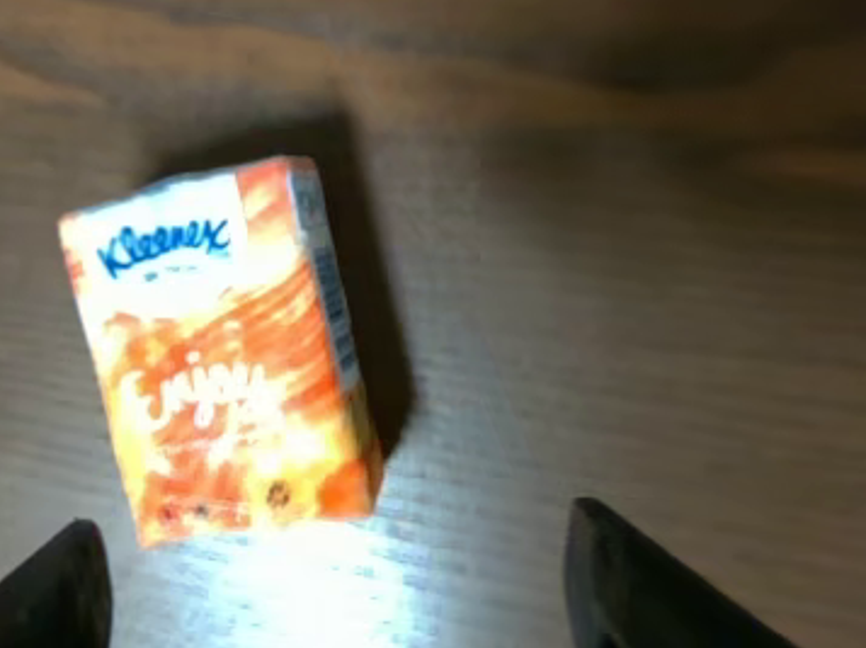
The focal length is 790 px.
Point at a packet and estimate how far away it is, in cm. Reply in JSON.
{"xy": [197, 258], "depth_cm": 15.7}
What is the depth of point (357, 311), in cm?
18.0
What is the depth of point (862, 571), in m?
0.160
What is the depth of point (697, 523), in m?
0.167
